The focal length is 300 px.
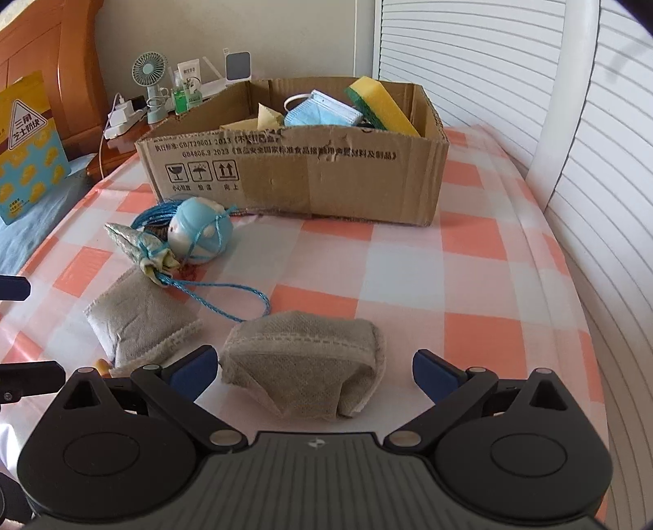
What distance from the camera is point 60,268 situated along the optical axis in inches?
8.88

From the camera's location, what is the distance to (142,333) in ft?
0.52

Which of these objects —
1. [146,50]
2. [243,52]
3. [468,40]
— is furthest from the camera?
[146,50]

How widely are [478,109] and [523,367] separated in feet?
1.57

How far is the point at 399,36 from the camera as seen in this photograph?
600 millimetres

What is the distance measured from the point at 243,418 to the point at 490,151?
0.43 m

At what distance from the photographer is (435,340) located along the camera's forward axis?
6.56 inches

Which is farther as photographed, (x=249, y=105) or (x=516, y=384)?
(x=249, y=105)

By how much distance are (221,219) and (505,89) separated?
0.47 metres

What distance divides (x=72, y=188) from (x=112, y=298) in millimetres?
603

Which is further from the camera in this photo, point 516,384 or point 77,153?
point 77,153

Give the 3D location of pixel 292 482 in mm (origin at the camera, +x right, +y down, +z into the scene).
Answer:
(-4, 35, 44)

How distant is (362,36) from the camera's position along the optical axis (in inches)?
28.90

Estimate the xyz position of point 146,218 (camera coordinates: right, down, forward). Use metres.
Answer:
(-0.149, -0.054, 0.234)

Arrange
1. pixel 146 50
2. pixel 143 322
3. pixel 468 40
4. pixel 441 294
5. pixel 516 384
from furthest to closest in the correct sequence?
pixel 146 50 → pixel 468 40 → pixel 441 294 → pixel 143 322 → pixel 516 384

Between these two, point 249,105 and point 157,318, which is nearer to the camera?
point 157,318

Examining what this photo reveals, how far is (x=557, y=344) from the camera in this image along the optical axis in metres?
0.15

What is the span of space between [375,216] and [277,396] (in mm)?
157

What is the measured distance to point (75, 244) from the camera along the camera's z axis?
24.8cm

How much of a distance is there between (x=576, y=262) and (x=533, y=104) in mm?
230

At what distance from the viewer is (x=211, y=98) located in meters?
0.31

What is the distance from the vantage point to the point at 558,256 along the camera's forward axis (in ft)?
0.69

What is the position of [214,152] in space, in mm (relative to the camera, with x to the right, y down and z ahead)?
(-78, -98, 210)
